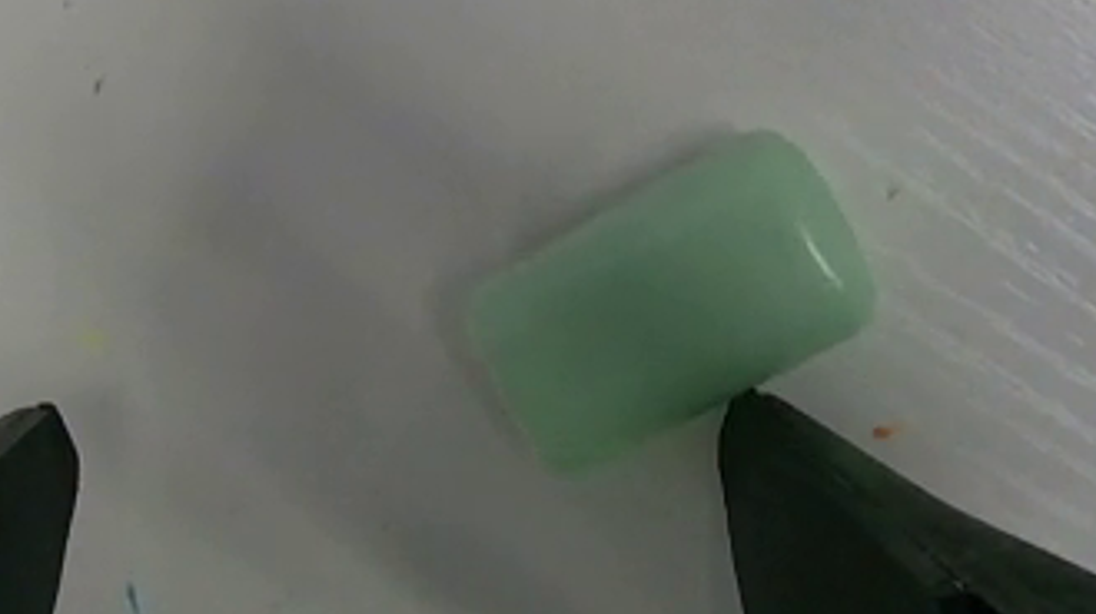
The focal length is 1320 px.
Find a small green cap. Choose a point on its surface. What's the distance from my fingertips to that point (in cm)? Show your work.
Where the fingertips would meet: at (395, 435), depth ≈ 14.9 cm
Small green cap: at (675, 300), depth ≈ 14.5 cm
Ahead = object depth - fingertip depth = 14.5 - 14.9 = -0.4 cm
Right of the fingertips ≈ 3.1 cm
Down from the fingertips ≈ -1.5 cm
Distance = √(ahead² + right² + down²) = √((-0.4)² + 3.1² + (-1.5)²) = 3.5 cm
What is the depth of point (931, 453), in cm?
14.4
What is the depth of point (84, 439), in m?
0.17
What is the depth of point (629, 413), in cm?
14.8
